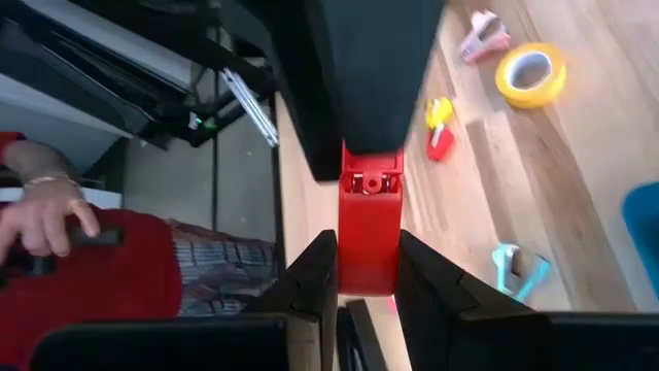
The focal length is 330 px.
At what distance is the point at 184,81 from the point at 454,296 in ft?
11.516

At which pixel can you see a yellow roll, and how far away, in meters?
[530, 75], 0.361 meters

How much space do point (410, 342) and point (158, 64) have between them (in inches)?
136.37

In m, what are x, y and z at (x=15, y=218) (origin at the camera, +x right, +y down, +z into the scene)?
(-0.399, 0.041, 0.412)

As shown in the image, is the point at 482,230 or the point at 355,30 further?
the point at 482,230

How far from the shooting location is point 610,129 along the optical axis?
12.09 inches

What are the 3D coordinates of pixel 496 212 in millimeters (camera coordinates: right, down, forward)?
(172, 29, 354)

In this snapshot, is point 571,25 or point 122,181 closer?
point 571,25

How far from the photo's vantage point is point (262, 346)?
3.6cm

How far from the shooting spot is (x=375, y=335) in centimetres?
40.9

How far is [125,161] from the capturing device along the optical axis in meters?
3.722

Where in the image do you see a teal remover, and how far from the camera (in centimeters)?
(520,269), 32.9 centimeters

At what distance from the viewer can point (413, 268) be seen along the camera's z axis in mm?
78

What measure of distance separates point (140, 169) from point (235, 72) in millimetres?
3334

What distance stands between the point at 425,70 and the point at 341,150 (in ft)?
0.147

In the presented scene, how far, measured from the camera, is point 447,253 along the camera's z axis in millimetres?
379

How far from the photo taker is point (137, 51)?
2.822 metres

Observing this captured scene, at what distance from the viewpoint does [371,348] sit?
0.394m

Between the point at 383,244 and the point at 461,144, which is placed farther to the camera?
the point at 461,144
